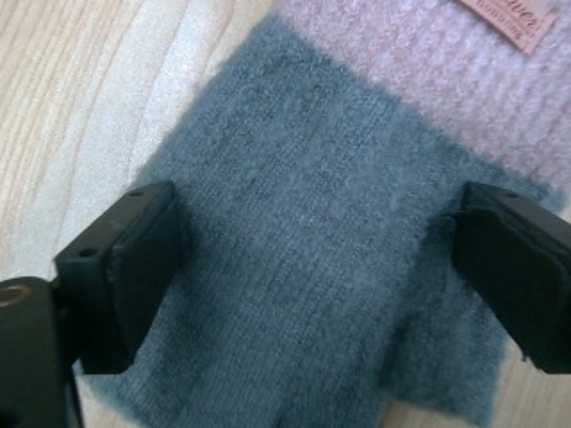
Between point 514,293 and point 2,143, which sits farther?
point 2,143

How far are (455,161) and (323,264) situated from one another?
0.046 meters

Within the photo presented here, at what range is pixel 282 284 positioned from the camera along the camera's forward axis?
0.098 meters

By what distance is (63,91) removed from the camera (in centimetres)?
11.9

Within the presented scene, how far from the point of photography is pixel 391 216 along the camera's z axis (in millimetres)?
102

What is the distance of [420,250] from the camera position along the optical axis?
10.1cm

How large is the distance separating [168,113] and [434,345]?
0.099 metres

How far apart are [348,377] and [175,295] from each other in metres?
0.048

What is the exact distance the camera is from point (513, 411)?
10.9 centimetres

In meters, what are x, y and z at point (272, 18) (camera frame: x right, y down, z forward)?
(-0.004, -0.054, 0.107)

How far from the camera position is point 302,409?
0.316 ft

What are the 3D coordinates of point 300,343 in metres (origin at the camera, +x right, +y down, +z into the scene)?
(0.004, 0.032, 0.096)

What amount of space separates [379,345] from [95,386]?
7.3 centimetres

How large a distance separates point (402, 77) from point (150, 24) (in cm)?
7.9

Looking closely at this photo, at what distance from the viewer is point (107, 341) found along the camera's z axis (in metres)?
0.068

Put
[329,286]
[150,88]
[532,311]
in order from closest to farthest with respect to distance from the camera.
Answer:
[532,311], [329,286], [150,88]

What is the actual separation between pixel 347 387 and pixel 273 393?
18 mm

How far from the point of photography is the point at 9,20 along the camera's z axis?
4.76 inches

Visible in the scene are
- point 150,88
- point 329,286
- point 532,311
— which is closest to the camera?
point 532,311

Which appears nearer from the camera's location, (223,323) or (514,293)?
(514,293)

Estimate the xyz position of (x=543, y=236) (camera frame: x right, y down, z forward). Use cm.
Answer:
(4.7, 0.4, 7.0)

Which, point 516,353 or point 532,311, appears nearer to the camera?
point 532,311

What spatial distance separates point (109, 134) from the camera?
11.7 cm
